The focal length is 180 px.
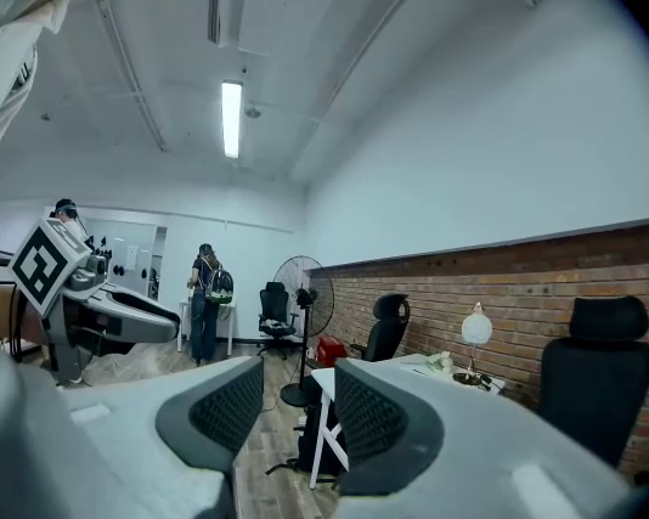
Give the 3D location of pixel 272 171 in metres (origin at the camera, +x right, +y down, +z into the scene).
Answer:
(-0.916, -1.625, 3.138)

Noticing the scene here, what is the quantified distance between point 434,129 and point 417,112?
274mm

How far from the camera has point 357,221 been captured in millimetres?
1875

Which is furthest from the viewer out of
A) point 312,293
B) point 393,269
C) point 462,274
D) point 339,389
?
point 312,293

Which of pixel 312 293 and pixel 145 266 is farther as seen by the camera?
pixel 145 266

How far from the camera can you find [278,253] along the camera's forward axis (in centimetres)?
321.2

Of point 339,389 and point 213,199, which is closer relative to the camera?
point 339,389

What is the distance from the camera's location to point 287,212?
330.2 cm

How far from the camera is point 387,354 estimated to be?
1133mm

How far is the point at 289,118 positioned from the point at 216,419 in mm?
2679

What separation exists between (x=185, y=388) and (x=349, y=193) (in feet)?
7.201

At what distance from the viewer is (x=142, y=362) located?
4.614 feet

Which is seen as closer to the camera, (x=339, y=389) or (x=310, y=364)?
(x=339, y=389)

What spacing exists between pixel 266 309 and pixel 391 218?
2330 mm

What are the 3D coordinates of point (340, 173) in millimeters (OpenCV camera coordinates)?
(229, -1119, 2298)

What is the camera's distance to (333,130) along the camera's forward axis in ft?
6.850

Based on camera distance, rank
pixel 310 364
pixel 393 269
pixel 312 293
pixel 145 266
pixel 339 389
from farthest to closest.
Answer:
pixel 145 266 > pixel 312 293 > pixel 393 269 > pixel 310 364 > pixel 339 389

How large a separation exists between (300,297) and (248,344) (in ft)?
6.236

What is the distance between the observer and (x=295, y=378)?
199.0 cm

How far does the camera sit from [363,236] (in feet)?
5.775

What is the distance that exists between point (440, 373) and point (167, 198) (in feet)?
13.186

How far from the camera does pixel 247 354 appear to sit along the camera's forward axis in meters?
2.451

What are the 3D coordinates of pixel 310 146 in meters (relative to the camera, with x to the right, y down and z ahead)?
(-0.163, -1.598, 2.387)
